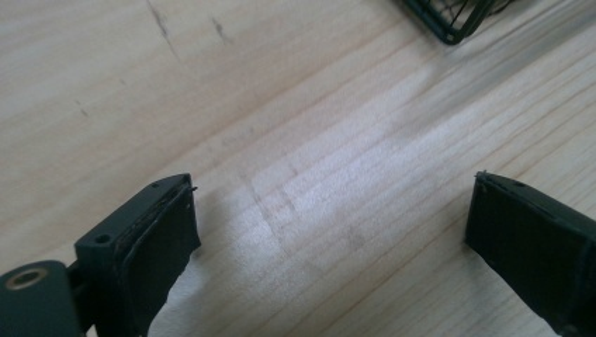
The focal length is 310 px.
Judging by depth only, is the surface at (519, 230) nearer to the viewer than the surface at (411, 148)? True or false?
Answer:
True
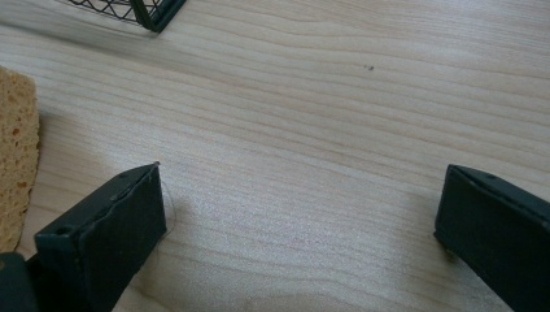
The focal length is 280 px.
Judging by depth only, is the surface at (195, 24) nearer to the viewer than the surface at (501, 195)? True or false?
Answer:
False
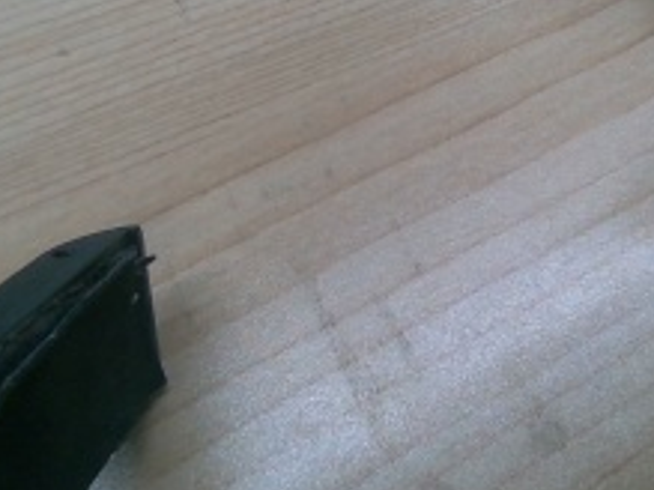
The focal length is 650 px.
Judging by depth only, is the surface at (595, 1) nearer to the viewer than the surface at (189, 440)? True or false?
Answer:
False
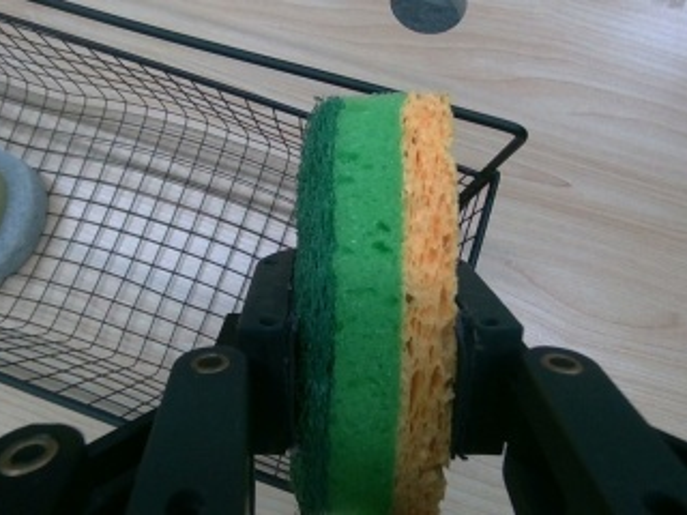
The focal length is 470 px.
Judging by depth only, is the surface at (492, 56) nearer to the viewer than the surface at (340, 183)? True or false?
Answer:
False
